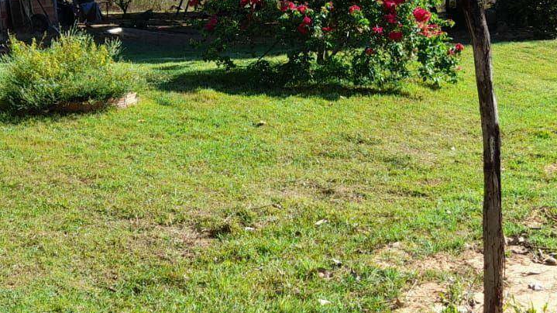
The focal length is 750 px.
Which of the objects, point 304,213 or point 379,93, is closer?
point 304,213

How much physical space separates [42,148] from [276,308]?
3535 mm

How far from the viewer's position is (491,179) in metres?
3.58

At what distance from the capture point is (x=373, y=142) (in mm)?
7389

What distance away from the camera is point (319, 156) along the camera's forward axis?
6922mm

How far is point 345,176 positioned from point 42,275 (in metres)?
2.79

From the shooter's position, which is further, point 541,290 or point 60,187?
point 60,187

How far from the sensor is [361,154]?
7019 millimetres

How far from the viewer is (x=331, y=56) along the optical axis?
10036 millimetres

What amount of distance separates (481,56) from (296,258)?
6.13 ft

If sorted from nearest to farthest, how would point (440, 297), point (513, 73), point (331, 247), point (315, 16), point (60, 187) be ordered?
point (440, 297) → point (331, 247) → point (60, 187) → point (315, 16) → point (513, 73)

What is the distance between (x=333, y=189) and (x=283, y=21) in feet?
12.4

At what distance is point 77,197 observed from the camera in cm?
565

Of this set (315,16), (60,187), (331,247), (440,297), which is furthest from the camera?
(315,16)

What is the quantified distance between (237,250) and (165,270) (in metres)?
0.52

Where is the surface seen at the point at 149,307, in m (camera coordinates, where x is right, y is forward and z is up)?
(-0.67, 4.05, -0.78)

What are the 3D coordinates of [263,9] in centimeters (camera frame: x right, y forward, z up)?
(-19, 954, 187)

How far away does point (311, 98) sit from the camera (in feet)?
30.1

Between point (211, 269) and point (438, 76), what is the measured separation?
6418 millimetres

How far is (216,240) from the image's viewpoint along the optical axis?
197 inches

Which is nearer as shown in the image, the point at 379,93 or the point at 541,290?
the point at 541,290

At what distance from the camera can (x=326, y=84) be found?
9.87 m

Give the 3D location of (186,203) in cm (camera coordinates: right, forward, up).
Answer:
(-67, 559, -34)
